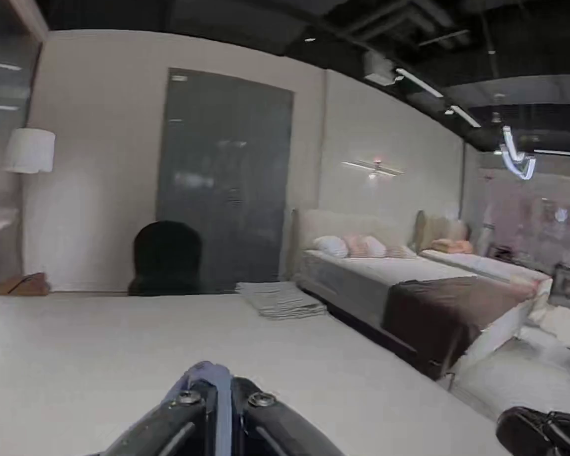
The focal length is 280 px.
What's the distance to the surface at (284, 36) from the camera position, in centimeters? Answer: Somewhere near 256.6 cm.
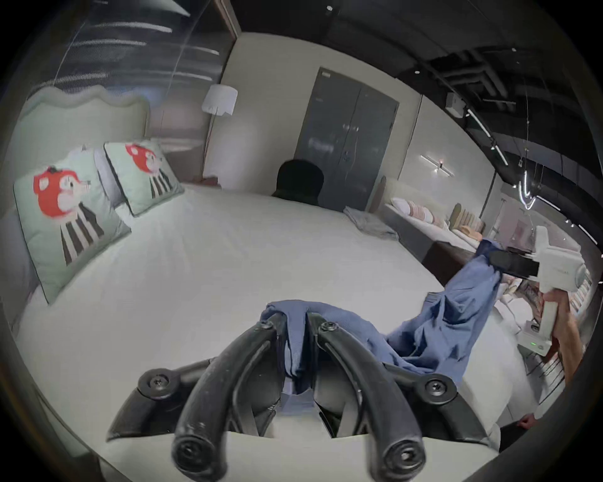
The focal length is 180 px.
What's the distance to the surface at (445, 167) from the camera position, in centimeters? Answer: Somewhere near 271.1 cm.
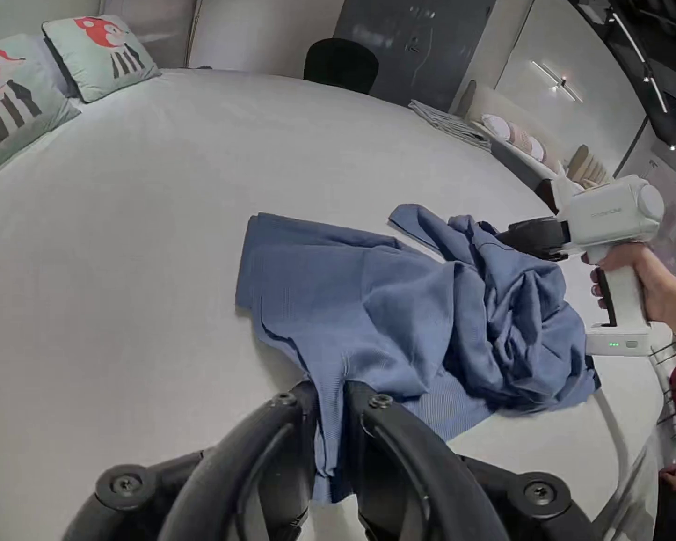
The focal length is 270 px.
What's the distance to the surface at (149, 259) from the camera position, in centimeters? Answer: Somewhere near 17.8 cm.
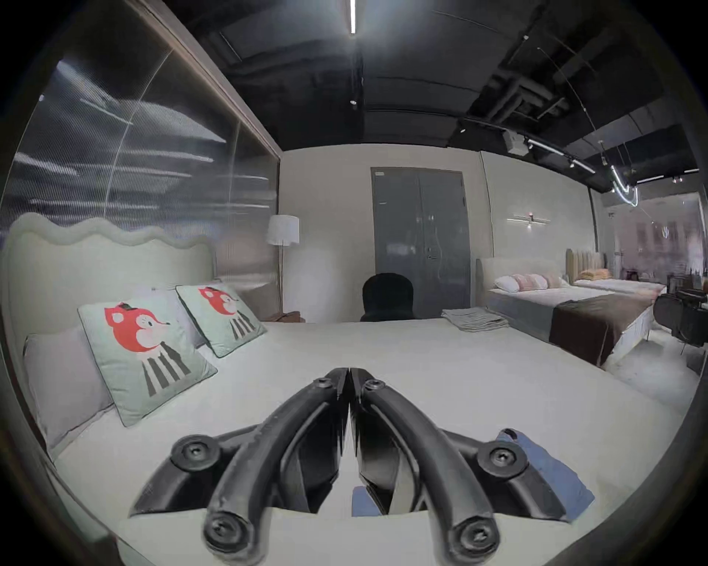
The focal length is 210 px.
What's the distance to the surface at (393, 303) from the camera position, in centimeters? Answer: Somewhere near 190.3 cm.
